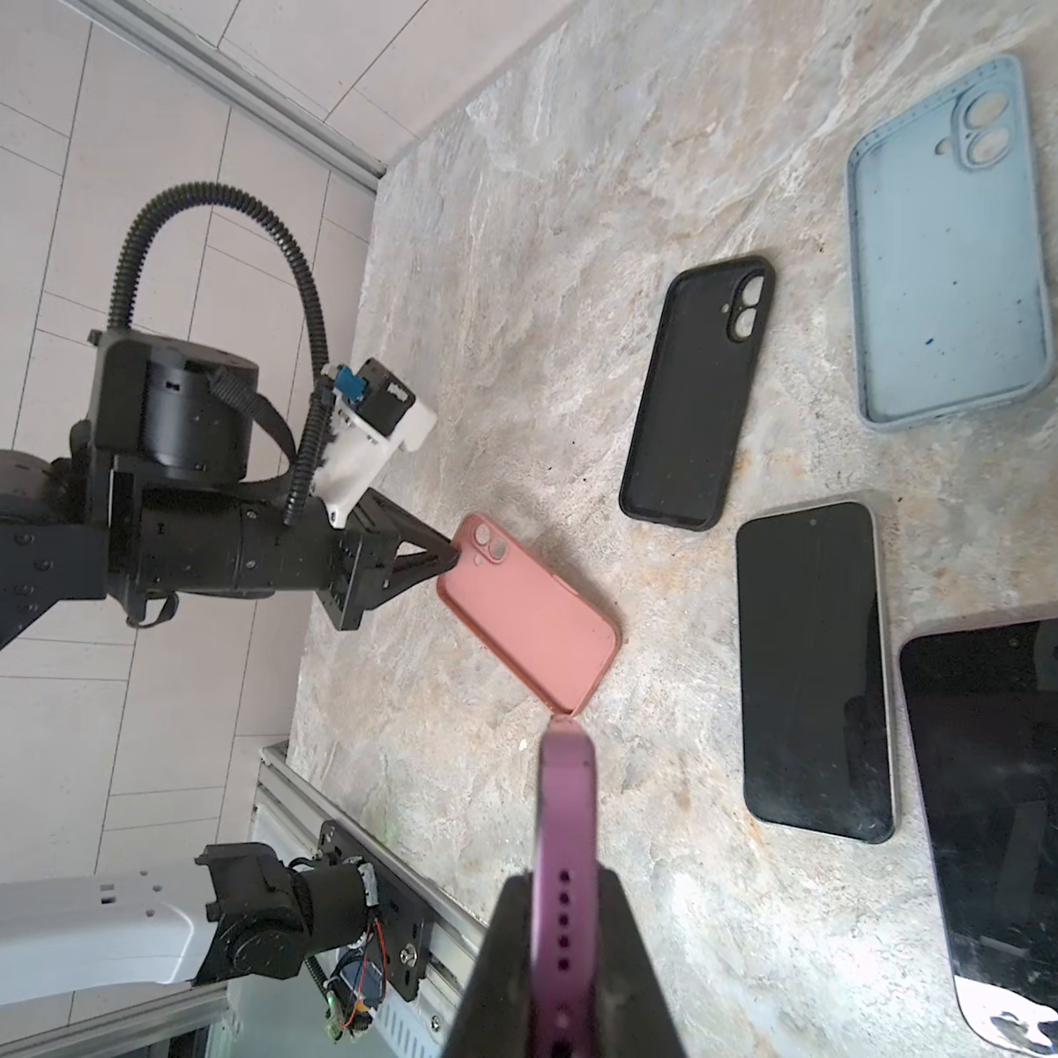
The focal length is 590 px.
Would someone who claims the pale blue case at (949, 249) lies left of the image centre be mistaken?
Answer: yes
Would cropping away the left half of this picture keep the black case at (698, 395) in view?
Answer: yes
